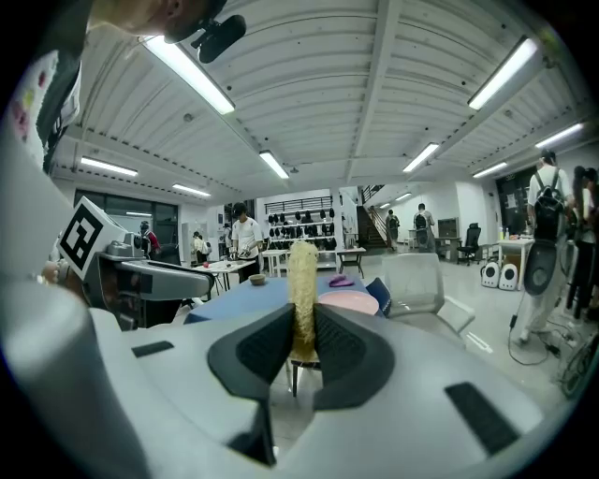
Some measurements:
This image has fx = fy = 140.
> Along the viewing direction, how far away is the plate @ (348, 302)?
0.54 meters
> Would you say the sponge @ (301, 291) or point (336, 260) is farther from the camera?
point (336, 260)
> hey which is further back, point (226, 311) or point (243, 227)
point (243, 227)
